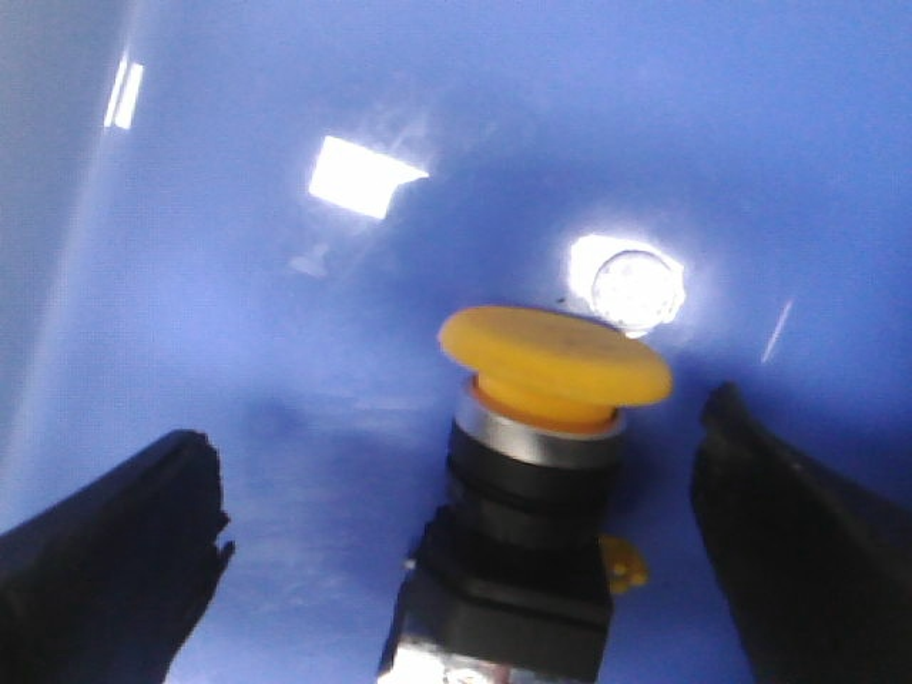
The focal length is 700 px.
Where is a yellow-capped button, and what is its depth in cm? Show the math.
Pixel: (556, 371)
Edge pixels: (442, 345), (666, 397)
Size in the image = sqrt((666 - 442)**2 + (397 - 345)**2) = 230 px
Physical size ~ 3.7 cm
Depth = focal length * physical size / size in the image = 700 * 3.7 / 230 = 11.3 cm
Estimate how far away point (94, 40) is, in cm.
13.7
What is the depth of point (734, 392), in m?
0.138
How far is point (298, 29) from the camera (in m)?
0.139
